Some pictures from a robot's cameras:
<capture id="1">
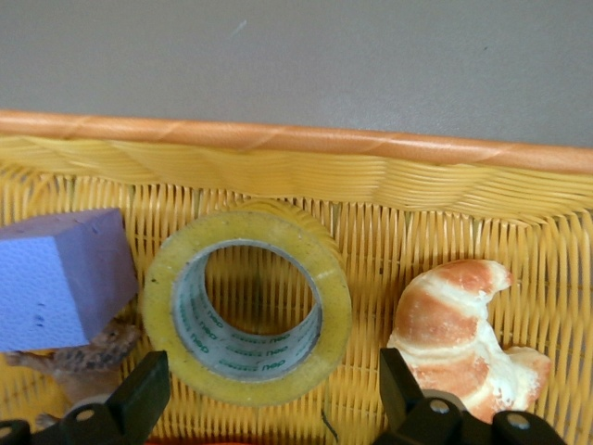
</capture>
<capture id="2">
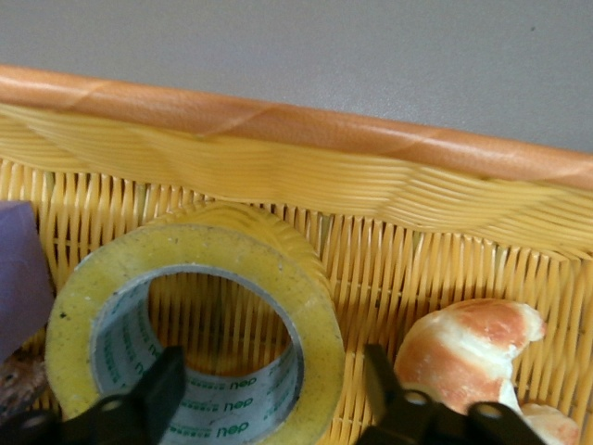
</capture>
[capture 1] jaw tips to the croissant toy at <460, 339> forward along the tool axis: 0.9 inches.
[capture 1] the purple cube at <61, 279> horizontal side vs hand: Left.
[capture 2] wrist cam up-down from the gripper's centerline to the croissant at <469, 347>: 0.5 inches up.
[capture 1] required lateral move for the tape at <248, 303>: Left.
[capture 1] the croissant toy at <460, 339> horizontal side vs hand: Right.
